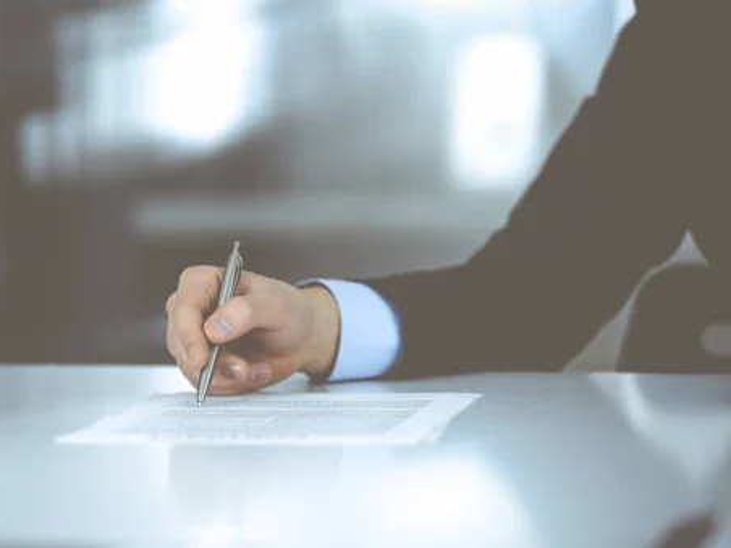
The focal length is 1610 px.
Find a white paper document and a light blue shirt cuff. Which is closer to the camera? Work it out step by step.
White paper document: at (280, 419), depth ≈ 115.2 cm
Light blue shirt cuff: at (363, 330), depth ≈ 142.8 cm
Comparison: 115.2 < 142.8
Closer to the camera: white paper document
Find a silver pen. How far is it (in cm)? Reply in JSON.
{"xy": [222, 299], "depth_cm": 129.2}
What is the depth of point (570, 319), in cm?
161.6
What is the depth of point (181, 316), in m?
1.258
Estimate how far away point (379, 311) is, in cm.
146.4
